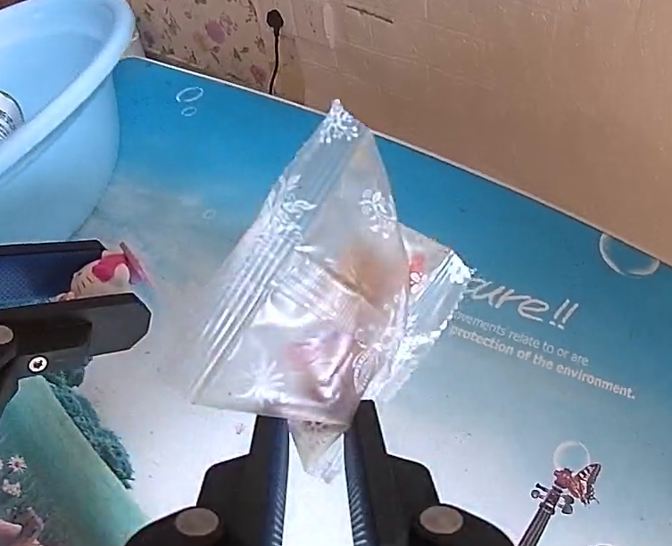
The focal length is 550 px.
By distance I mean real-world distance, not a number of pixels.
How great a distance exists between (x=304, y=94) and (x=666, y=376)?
984 millimetres

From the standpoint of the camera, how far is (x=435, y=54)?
77.3cm

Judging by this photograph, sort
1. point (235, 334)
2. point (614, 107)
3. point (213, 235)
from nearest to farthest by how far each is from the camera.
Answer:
point (235, 334)
point (213, 235)
point (614, 107)

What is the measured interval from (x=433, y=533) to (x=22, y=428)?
224 millimetres

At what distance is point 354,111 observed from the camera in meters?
1.006

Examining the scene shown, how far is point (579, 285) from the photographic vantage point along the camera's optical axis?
0.806 feet

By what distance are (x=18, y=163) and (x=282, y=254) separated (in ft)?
0.554

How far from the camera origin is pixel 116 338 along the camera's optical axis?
0.496 feet

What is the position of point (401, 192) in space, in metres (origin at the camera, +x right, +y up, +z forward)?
(0.036, 0.044, 0.294)

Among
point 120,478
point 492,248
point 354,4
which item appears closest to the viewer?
point 120,478

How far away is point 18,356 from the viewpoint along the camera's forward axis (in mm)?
119

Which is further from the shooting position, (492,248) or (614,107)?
(614,107)

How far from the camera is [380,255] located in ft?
0.396

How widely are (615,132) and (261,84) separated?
78.2 centimetres

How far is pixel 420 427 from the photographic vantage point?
8.33 inches

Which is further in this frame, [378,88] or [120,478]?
[378,88]

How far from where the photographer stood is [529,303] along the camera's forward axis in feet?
0.796

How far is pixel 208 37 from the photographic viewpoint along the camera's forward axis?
1171mm

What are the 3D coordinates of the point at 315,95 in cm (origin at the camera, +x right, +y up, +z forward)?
(-3.9, 35.4, 105.3)

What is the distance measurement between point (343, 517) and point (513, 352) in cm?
10.0

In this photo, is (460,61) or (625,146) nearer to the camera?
(625,146)

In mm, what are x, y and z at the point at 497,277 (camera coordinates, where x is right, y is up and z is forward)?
(77, -2, 254)

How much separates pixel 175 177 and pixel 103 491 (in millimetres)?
192
